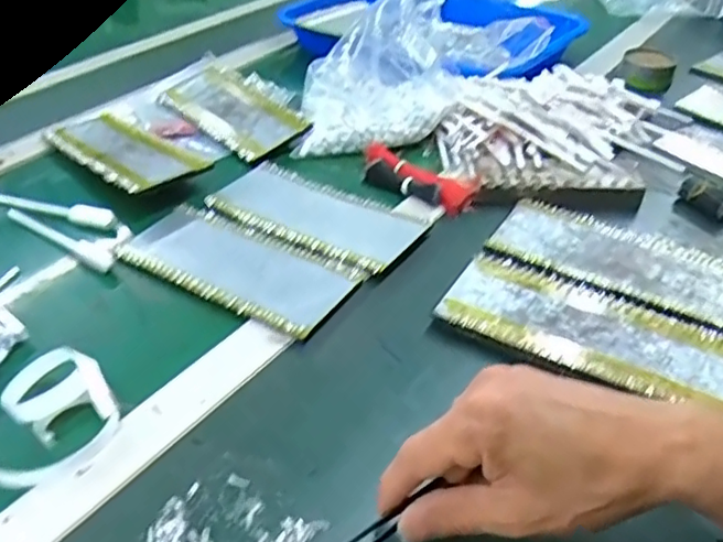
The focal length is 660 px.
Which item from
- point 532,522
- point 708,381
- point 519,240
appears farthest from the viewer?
point 519,240

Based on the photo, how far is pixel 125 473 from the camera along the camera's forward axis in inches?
15.59

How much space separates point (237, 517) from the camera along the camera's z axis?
0.37 metres

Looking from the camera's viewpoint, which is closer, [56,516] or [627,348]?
[56,516]

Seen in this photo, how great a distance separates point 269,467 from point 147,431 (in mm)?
84

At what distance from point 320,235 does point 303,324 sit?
0.12 metres

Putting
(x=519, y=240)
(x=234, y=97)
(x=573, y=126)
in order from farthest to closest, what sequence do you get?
(x=234, y=97), (x=573, y=126), (x=519, y=240)

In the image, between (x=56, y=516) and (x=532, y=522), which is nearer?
(x=532, y=522)

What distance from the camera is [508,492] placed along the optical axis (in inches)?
12.15

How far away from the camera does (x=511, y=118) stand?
65.9 centimetres

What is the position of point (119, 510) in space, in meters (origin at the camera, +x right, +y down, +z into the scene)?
(-0.137, 0.136, 0.375)

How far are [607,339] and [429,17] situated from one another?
1.452 feet

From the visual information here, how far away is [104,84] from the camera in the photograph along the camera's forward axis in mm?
885

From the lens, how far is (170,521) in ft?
1.21

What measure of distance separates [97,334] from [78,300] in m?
0.04

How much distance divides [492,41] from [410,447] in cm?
55.4

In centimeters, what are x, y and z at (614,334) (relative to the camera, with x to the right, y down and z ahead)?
(17.6, 4.4, 46.2)

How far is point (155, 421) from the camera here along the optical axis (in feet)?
1.39

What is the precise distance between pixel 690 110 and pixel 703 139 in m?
0.06

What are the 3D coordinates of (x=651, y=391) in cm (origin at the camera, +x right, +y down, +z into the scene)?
(18.5, 7.7, 42.2)

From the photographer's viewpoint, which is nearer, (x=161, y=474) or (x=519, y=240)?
(x=161, y=474)

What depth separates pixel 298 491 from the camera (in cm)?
38.4

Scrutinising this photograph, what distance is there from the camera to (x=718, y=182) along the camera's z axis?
2.055 feet
